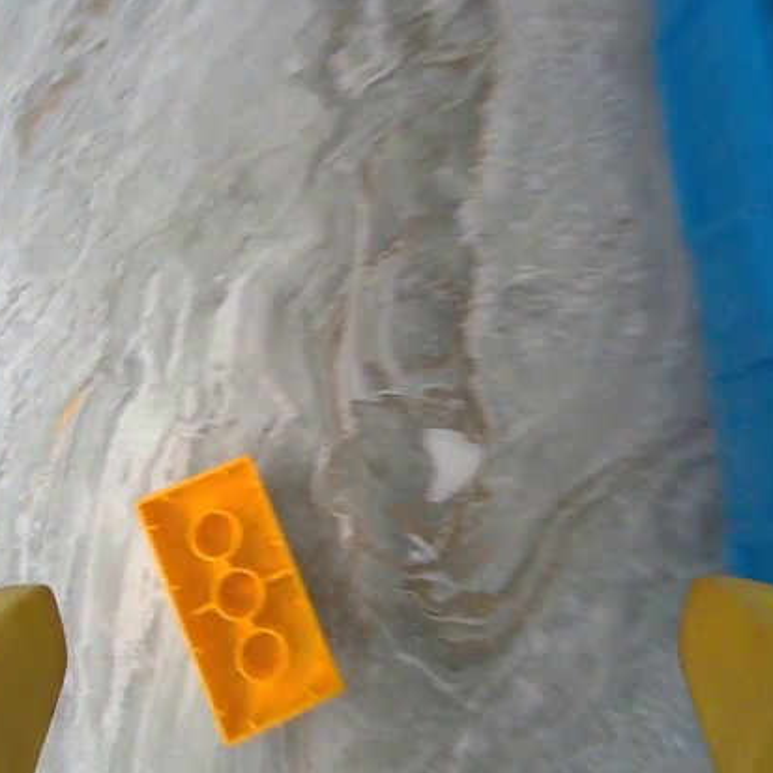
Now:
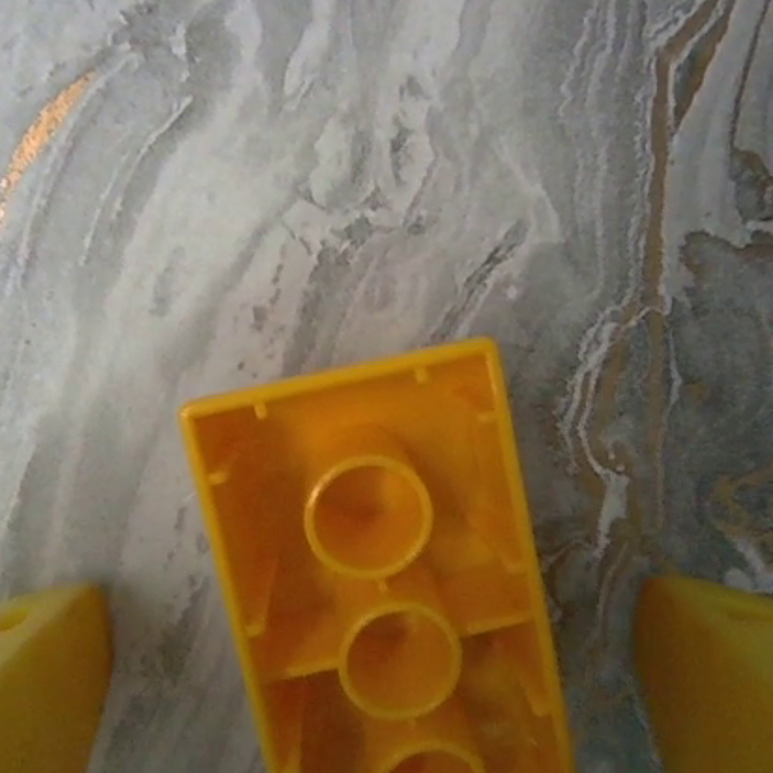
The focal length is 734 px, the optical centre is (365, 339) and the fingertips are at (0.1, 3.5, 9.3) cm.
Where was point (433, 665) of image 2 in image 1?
[253, 594]
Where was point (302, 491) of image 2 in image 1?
[187, 529]
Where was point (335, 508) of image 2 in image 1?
[202, 533]
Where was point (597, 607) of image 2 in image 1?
[350, 580]
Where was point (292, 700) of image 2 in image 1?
[197, 624]
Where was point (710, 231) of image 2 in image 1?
[360, 398]
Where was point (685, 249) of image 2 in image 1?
[351, 408]
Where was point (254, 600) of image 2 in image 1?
[175, 578]
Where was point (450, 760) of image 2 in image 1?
[270, 639]
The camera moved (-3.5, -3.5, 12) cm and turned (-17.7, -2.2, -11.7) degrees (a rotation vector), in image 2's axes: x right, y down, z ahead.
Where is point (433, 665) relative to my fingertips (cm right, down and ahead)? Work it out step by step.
Same point in image 1: (253, 594)
Lens distortion: small
With the camera's turn undone = (253, 594) rotated by (17.7, 2.2, 11.7) degrees = (263, 335)
Shift in y = 335 − 665 = -330 px
Pixels from centre = 335 − 339 = -4 px
Depth = (focal length × move down − pixels from centre × move ahead) / shift = (734 × (-3.5) − (-4) × 12) / (-330) = (-2569 − (-48)) / (-330) = -2521 / (-330) = 7.6 cm
Right of the camera = (x − centre x) × depth / focal length = (433 − 365) × 7.6 / 734 = 0.7 cm
Down from the camera = (y − centre y) × depth / focal length = (665 − 339) × 7.6 / 734 = 3.4 cm
From the fingertips = (right, down, depth) − fingertips = (0.7, 3.4, 7.6) − (0.1, 3.5, 9.3) = (0.6, -0.1, -1.7) cm
Between the fingers? yes
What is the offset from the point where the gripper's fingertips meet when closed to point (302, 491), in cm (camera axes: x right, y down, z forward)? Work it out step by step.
Same point in image 1: (187, 529)
Lens distortion: small
With the camera's turn undone = (187, 529) rotated by (17.7, 2.2, 11.7) degrees = (210, 263)
Shift in y = 263 − 491 = -228 px
Pixels from centre = 263 − 339 = -76 px
Depth = (focal length × move down − pixels from centre × move ahead) / shift = (734 × (-3.5) − (-76) × 12) / (-228) = (-2569 − (-912)) / (-228) = -1657 / (-228) = 7.3 cm
Right of the camera = (x − centre x) × depth / focal length = (302 − 365) × 7.3 / 734 = -0.6 cm
Down from the camera = (y − centre y) × depth / focal length = (491 − 339) × 7.3 / 734 = 1.5 cm
From the fingertips = (right, down, depth) − fingertips = (-0.6, 1.5, 7.3) − (0.1, 3.5, 9.3) = (-0.7, -2.0, -2.0) cm
Between the fingers? no
